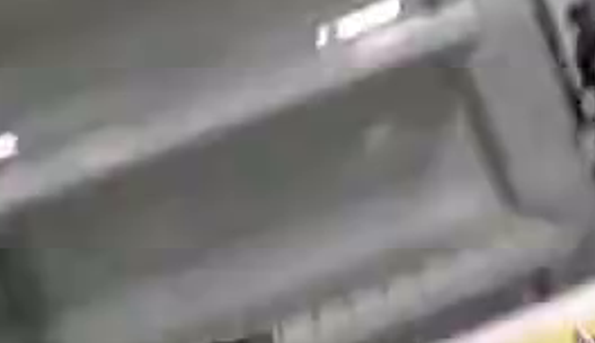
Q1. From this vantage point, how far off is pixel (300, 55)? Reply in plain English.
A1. Approximately 1.176 m.

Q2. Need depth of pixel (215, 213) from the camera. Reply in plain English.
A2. Estimated at 1.177 m.

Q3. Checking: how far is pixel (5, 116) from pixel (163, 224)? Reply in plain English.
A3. approx 0.291 m

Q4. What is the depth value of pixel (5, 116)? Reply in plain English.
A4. Estimated at 1.191 m.

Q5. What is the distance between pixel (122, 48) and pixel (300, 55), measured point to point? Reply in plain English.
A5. 0.275 m or so.

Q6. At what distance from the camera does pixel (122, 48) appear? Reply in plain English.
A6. Depth: 1.186 m.

